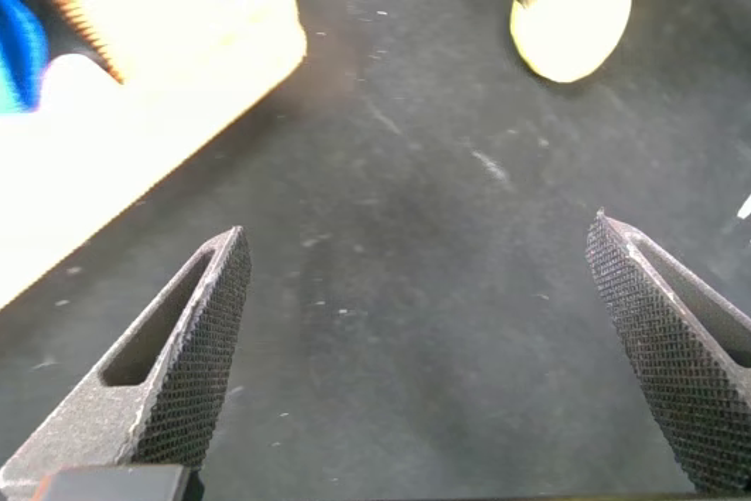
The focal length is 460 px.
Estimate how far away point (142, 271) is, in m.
0.237
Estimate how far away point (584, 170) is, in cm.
27.6
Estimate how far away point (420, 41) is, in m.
0.291
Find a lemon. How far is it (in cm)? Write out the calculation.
Pixel: (570, 34)
Opposite edges: (512, 41), (618, 41)
Size in pixels = 618 - 512 = 106 px
Actual size: about 6.0 cm
Depth = focal length * actual size / size in pixels = 460 * 6.0 / 106 = 26.0 cm
